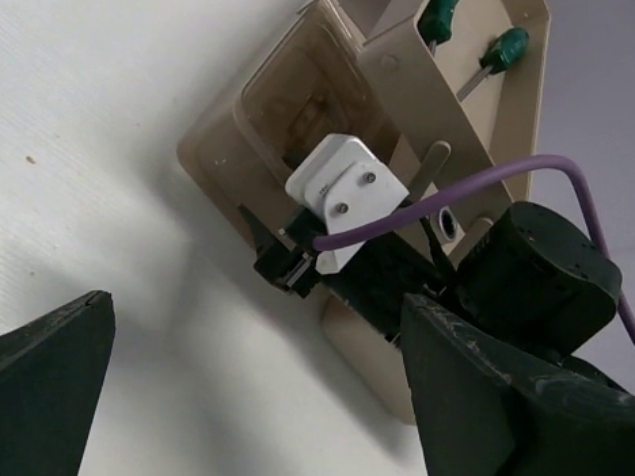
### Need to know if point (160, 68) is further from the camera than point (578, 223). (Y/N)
N

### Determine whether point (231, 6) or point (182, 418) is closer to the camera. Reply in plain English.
Of point (231, 6) and point (182, 418), the camera is closer to point (182, 418).

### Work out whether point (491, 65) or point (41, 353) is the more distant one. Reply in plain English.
Between point (491, 65) and point (41, 353), the one lying at greater depth is point (491, 65).

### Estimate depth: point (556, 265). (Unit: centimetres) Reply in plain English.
In this image, the depth of point (556, 265) is roughly 26.1 centimeters.

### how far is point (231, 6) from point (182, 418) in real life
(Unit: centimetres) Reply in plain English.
Taking depth into account, point (182, 418) and point (231, 6) are 41.7 centimeters apart.

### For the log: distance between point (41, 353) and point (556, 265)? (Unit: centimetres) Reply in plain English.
Between point (41, 353) and point (556, 265), the distance is 23.3 centimeters.

